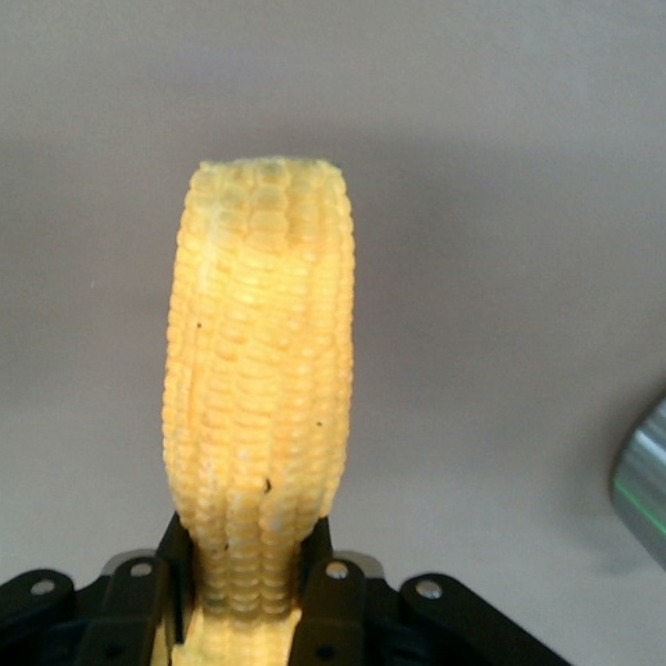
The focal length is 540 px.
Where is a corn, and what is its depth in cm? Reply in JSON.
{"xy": [257, 382], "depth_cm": 12.1}
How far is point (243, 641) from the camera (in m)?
0.135
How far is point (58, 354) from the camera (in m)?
0.343
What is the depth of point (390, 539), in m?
0.480
